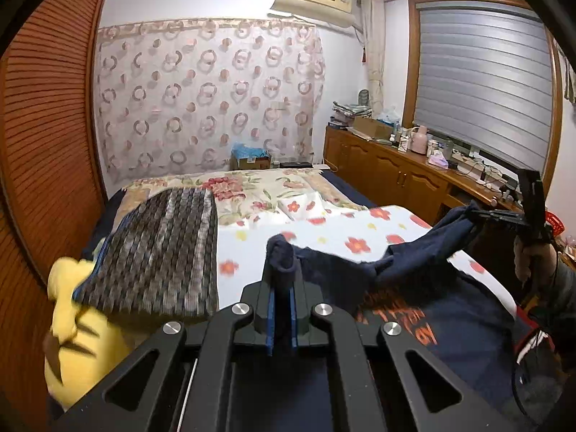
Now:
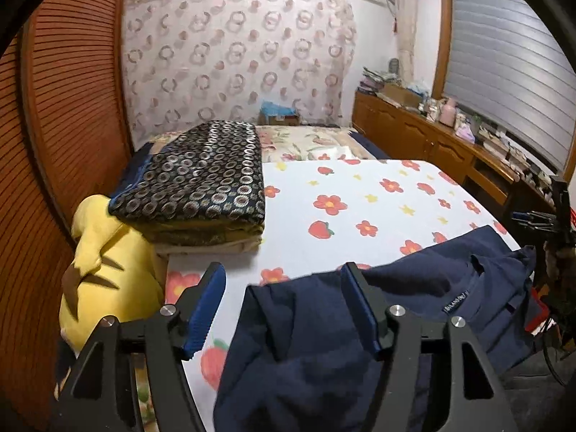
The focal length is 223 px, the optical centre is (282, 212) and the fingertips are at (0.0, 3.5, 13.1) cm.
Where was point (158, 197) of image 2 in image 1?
[114, 294]
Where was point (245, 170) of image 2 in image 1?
[196, 261]
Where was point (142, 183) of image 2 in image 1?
[101, 271]
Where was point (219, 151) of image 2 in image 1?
[174, 231]
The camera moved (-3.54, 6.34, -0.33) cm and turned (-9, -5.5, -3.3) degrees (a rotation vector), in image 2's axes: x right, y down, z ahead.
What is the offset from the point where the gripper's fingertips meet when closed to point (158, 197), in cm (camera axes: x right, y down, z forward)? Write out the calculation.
Match in image 1: (114, 294)
Lens distortion: too large to triangulate
Depth by eye ~ 20.4 cm
Right of the camera ~ -12.9 cm
Down from the camera ~ -1.5 cm
Offset = (right, down, depth) - fingertips = (-12.9, -1.5, 20.4) - (0.0, 3.5, 13.1) = (-12.9, -5.0, 7.3) cm
Between the fingers? no
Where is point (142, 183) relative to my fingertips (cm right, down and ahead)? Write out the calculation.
Match in image 1: (101, 271)
Lens distortion: too large to triangulate
Depth by eye ~ 23.8 cm
Right of the camera ~ -17.6 cm
Down from the camera ~ -3.6 cm
Offset = (right, down, depth) - fingertips = (-17.6, -3.6, 23.8) - (0.0, 3.5, 13.1) = (-17.6, -7.1, 10.7) cm
Between the fingers? no
